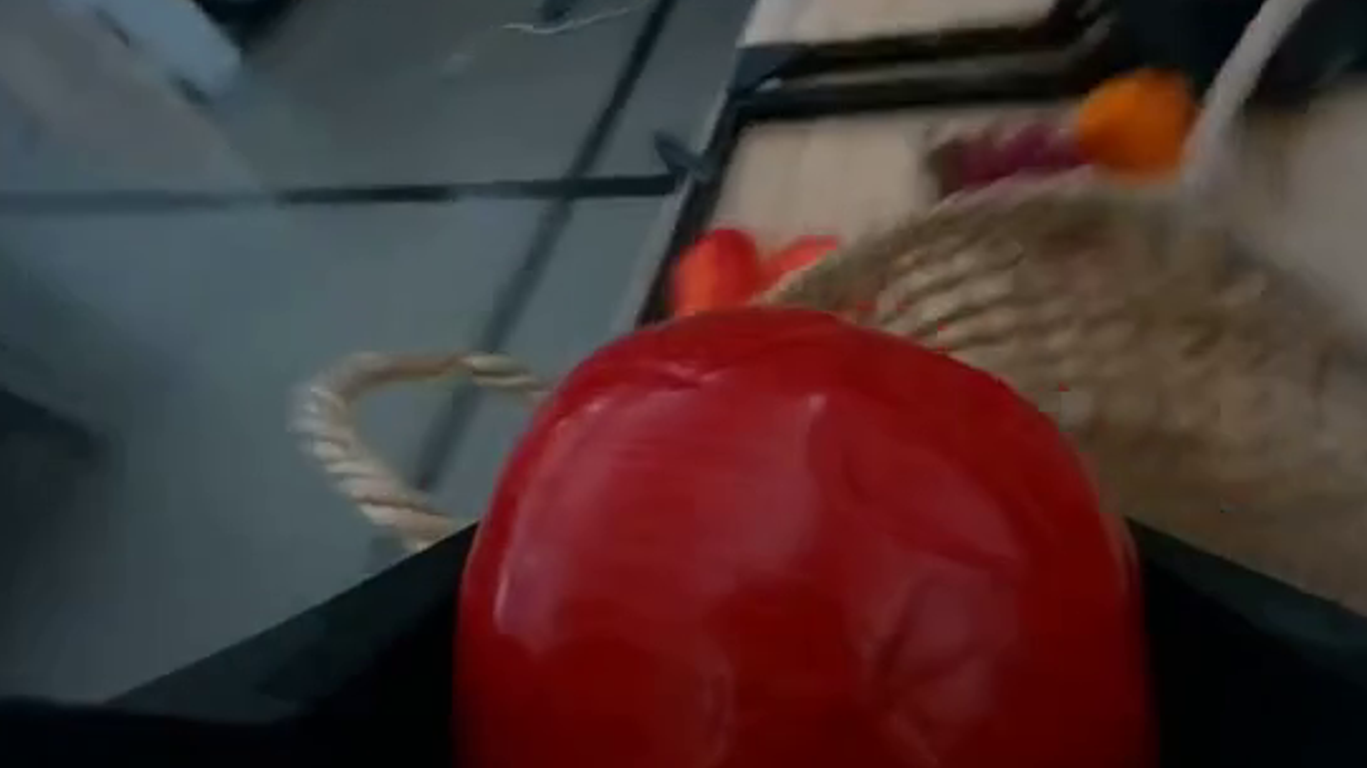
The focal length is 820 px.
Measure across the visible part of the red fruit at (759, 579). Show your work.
Real span ≈ 6.5 cm
Edges: (463, 579), (1135, 579)
Apparent span = 1135 - 463 = 672 px
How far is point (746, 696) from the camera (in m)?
0.068
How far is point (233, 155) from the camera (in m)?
3.093
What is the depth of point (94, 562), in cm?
213.9
